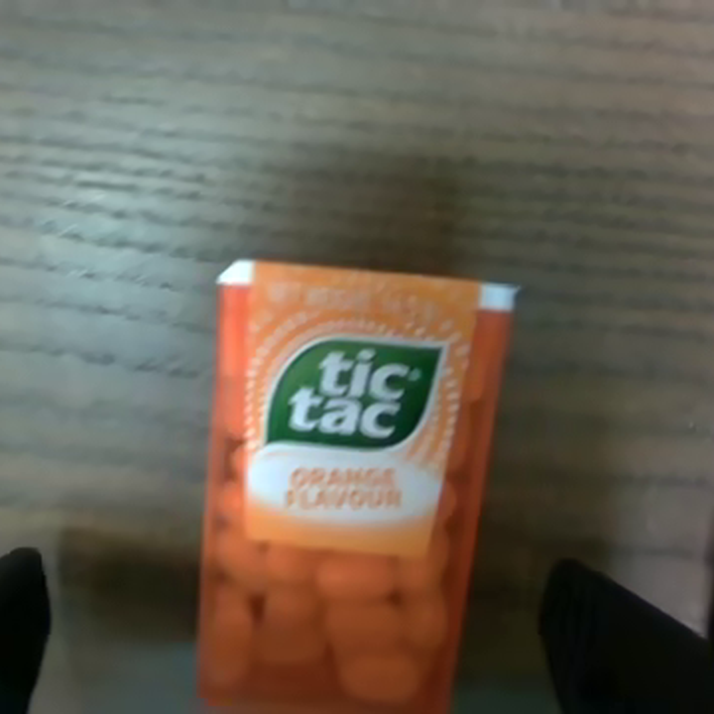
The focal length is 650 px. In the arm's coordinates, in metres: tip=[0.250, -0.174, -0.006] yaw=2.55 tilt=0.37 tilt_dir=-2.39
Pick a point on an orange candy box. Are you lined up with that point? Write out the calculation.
Orange candy box: pixel (354, 476)
Where the gripper would land: (283, 596)
Offset right in the image: about 0.008 m
Offset up in the image: about 0.024 m
Image right, in the arm's axes = (cos(yaw), sin(yaw)) = (cos(2.55), sin(2.55)) = (-0.830, 0.558)
Image up, in the arm's axes = (-sin(yaw), cos(yaw)) = (-0.558, -0.830)
Move = offset right * image right + offset up * image up = 0.008 * (-0.830, 0.558) + 0.024 * (-0.558, -0.830) = (-0.020, -0.015) m
New position = tip + move = (0.250, -0.174) + (-0.020, -0.015) = (0.230, -0.189) m
Length of the move = sqrt((-0.020)^2 + (-0.015)^2) = 0.025 m
Lined up (within 0.02 m)? 0.025 >= 0.02, so no
